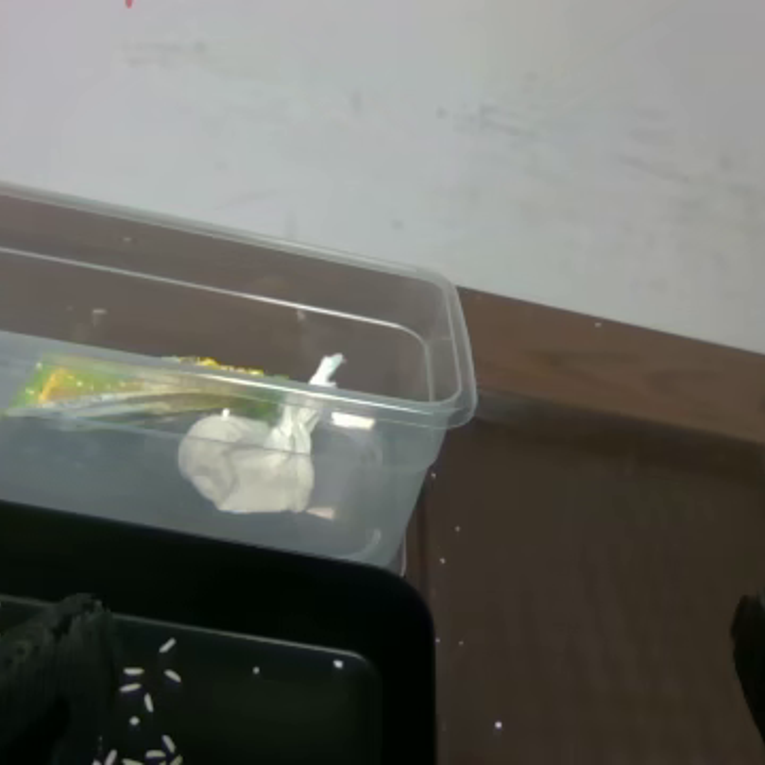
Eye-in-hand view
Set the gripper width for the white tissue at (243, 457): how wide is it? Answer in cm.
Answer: About 5.0 cm
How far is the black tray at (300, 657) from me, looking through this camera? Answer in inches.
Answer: About 10.7 in
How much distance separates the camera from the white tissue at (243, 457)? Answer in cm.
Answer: About 26.4 cm
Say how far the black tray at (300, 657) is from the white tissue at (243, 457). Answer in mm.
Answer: About 82 mm
